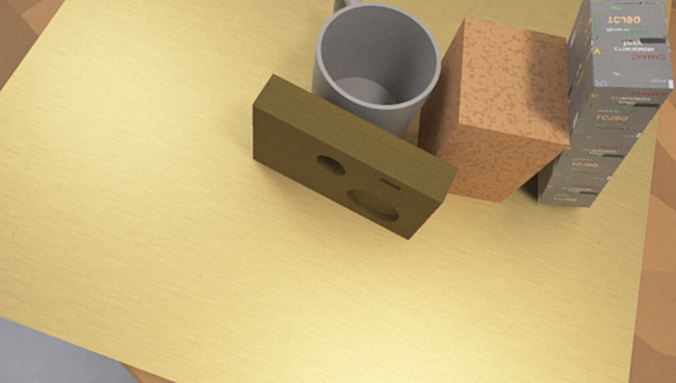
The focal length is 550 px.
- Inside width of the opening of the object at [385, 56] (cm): 6.6
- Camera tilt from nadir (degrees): 23
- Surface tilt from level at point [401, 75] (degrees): 86
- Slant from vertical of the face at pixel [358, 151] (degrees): 90
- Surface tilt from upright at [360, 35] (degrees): 2
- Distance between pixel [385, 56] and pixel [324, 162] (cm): 9.1
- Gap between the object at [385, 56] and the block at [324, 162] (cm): 0.5
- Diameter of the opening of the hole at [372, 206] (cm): 3.4
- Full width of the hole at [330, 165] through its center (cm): 1.9
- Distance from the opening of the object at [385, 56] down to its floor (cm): 6.9
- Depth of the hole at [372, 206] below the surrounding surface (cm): 0.5
